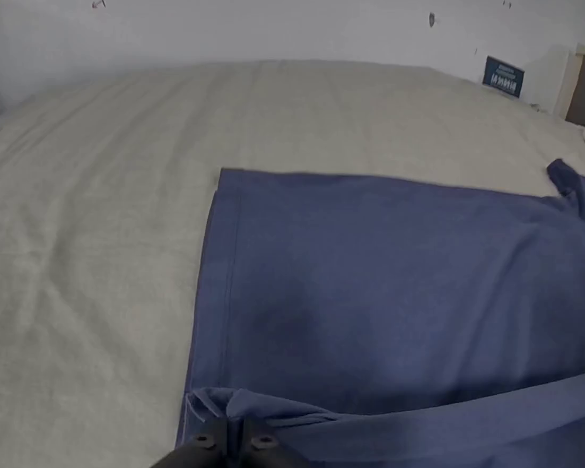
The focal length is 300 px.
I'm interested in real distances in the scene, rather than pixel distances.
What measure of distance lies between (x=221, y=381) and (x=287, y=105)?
15.69 inches

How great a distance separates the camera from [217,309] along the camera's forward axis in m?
0.174

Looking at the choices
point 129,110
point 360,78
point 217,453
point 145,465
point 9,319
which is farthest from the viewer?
point 360,78

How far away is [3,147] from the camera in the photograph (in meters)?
0.402

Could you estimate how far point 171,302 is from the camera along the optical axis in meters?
0.175

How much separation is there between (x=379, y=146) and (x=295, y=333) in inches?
10.23

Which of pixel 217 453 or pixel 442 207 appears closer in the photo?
pixel 217 453

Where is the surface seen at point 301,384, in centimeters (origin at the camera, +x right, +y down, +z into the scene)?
(0.7, 7.7, 14.3)

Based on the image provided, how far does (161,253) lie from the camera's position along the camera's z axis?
0.204 meters

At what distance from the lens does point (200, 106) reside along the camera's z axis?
0.431 metres

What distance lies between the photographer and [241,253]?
208mm

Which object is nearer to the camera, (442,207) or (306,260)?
(306,260)

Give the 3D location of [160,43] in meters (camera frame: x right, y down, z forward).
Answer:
(-0.363, -0.606, 0.759)

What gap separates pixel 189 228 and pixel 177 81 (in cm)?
50.4

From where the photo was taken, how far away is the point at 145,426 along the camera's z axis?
0.388ft

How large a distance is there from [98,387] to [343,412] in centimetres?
13.7

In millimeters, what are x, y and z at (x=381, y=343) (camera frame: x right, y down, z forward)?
(54, 61, 164)

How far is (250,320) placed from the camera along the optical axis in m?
0.170

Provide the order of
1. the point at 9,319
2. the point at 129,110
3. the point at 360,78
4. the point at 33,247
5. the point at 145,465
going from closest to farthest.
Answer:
the point at 145,465, the point at 9,319, the point at 33,247, the point at 129,110, the point at 360,78

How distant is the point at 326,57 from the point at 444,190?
0.722 meters

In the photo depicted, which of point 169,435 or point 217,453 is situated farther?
point 169,435

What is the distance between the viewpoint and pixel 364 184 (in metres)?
0.278

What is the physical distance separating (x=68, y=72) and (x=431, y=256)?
3.817ft
